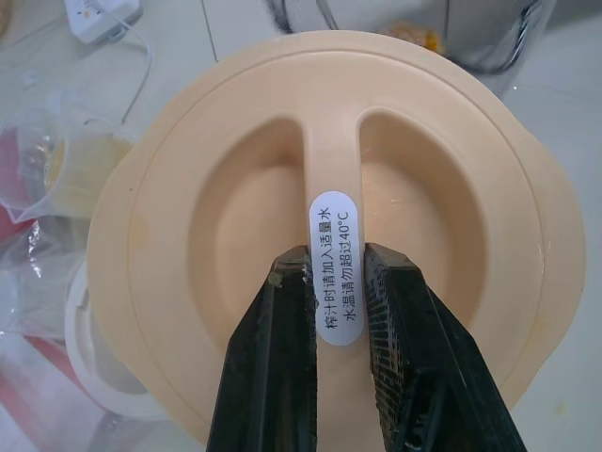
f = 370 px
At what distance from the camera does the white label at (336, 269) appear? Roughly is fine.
Estimated at 4 inches.

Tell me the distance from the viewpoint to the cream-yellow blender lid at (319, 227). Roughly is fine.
It's about 4 inches away.

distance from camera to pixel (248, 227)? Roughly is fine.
Looks like 5 inches.

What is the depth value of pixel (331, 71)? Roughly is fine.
I'd say 4 inches.

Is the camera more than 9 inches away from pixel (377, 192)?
no

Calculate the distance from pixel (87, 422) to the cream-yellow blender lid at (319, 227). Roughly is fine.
Estimated: 14 inches.

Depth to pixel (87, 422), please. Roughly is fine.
Somewhere near 13 inches.

